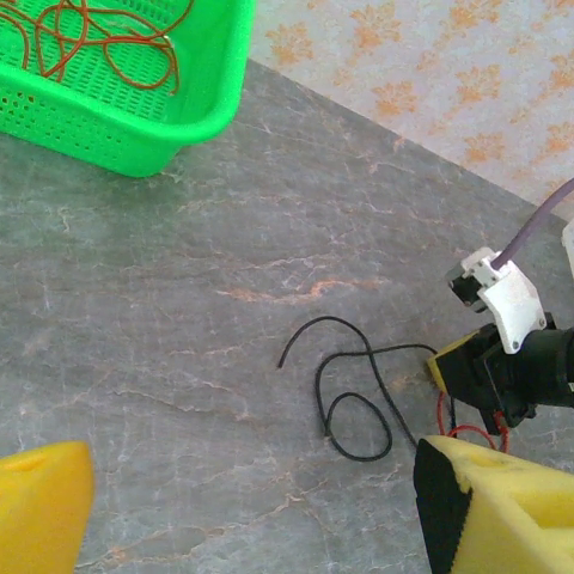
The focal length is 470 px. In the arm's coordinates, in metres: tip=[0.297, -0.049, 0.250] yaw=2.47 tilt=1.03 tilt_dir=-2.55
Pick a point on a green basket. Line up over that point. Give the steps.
Green basket: at (111, 124)
Where the gripper would land: (82, 518)
Offset right in the image ≈ -0.030 m, after correcting for the viewing angle (in raw pixels, the point is right of the landing spot)
Offset up in the image ≈ 0.232 m
Image right, in the arm's axes = (cos(yaw), sin(yaw)) = (cos(2.47), sin(2.47)) = (-0.783, 0.622)
Image up, in the arm's axes = (-sin(yaw), cos(yaw)) = (-0.622, -0.783)
Move = offset right × image right + offset up × image up = -0.030 × (-0.783, 0.622) + 0.232 × (-0.622, -0.783) = (-0.121, -0.200) m
Target = tip + move = (0.297, -0.049) + (-0.121, -0.200) = (0.176, -0.249) m
Distance to move = √((-0.121)² + (-0.200)²) = 0.234 m
Already lined up (within 0.02 m)? 0.234 ≥ 0.02, so no
